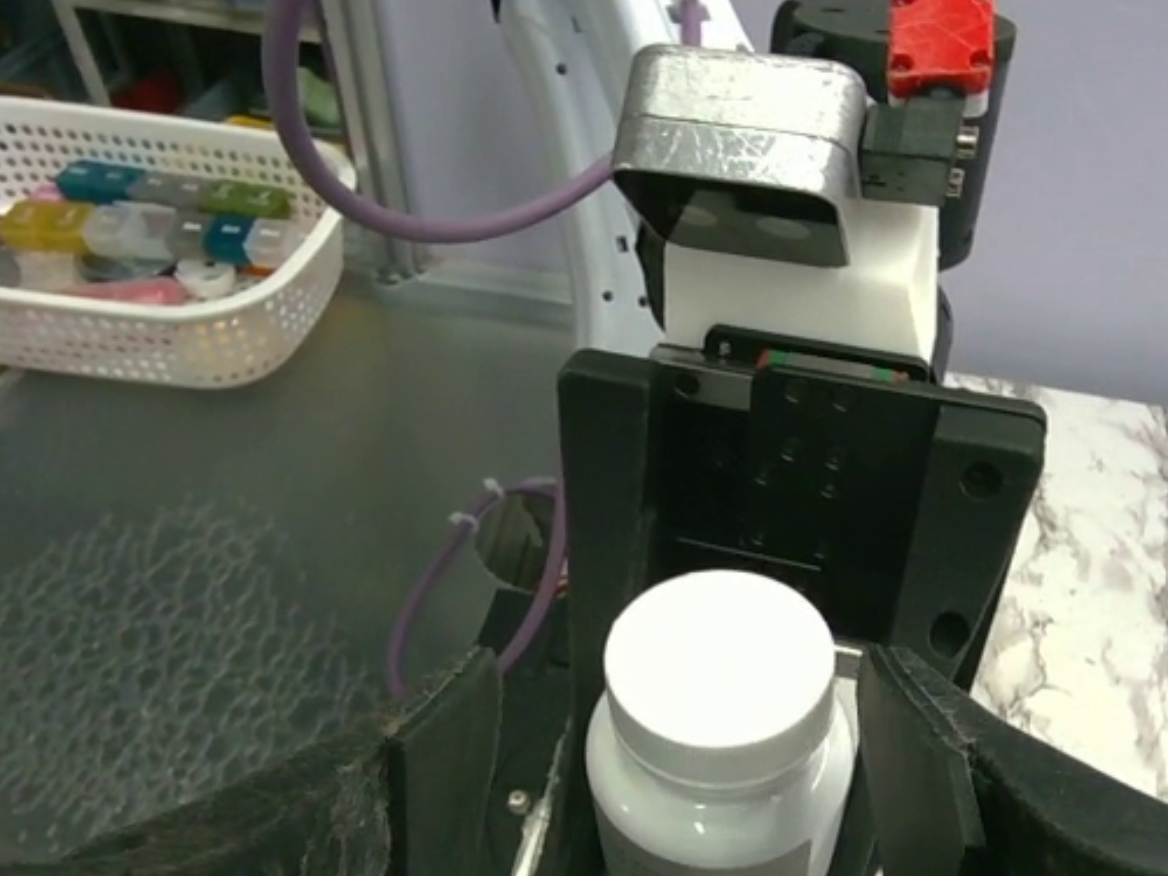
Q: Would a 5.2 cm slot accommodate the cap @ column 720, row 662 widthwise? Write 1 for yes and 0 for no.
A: 1
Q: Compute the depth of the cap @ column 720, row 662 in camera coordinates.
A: ~15.3 cm
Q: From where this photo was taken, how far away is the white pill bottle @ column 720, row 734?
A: ~14.2 cm
